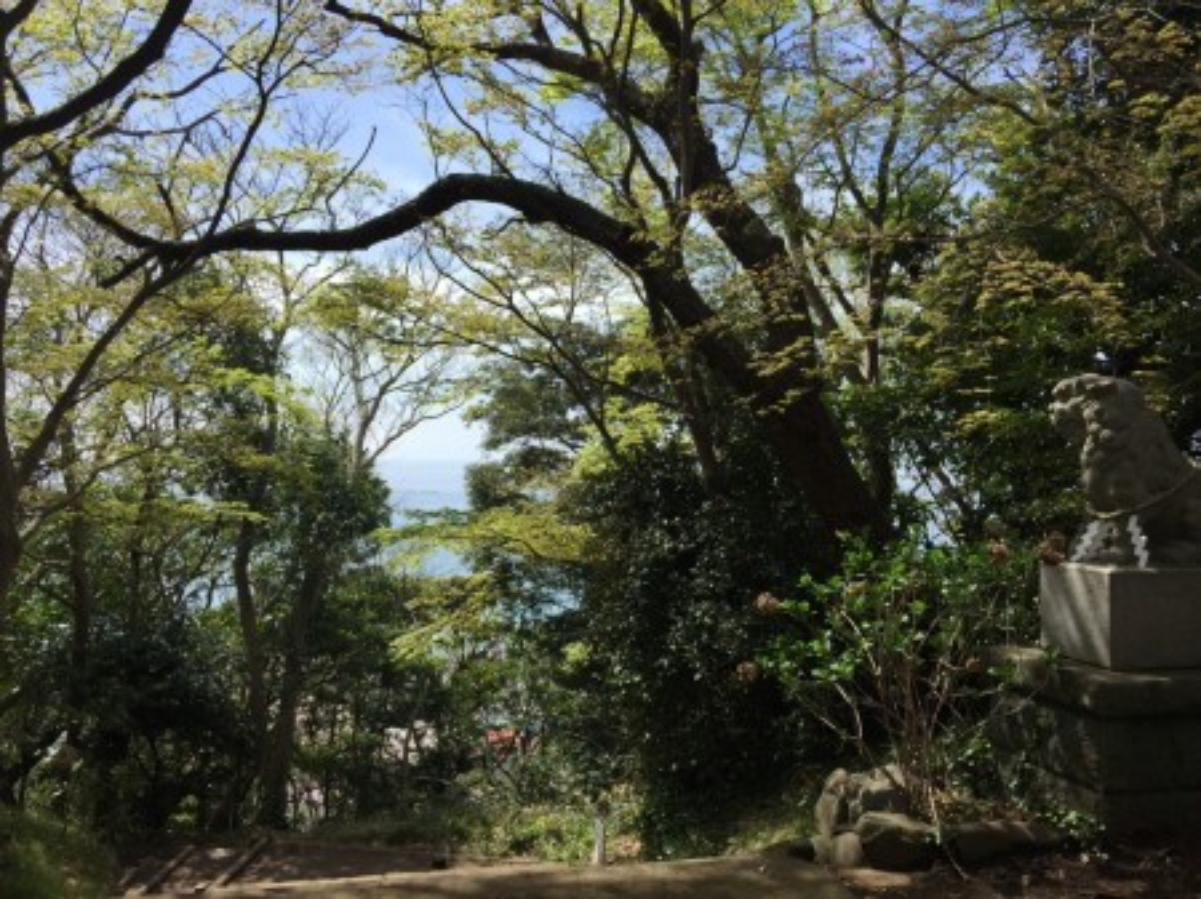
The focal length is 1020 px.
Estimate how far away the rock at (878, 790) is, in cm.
385.7
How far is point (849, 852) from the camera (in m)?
3.604
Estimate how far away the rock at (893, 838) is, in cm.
349.3
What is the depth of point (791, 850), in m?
3.780
